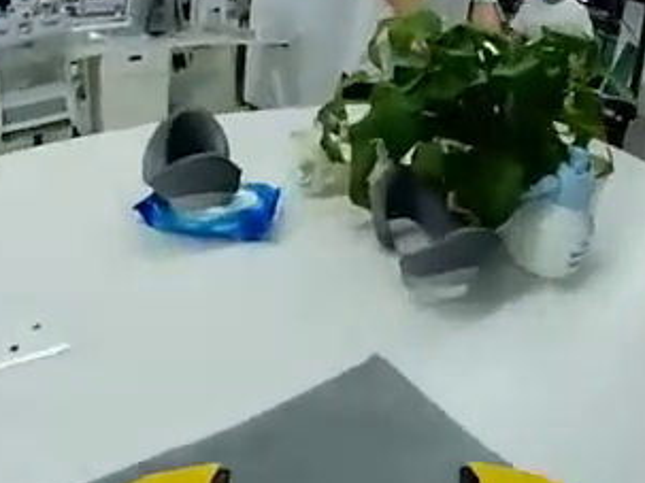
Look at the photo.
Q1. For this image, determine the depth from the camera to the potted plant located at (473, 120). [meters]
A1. 0.456

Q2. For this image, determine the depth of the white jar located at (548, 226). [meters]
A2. 0.471

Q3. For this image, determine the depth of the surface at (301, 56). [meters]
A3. 2.895

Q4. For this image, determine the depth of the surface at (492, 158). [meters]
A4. 0.446

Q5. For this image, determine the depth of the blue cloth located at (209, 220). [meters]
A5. 0.511

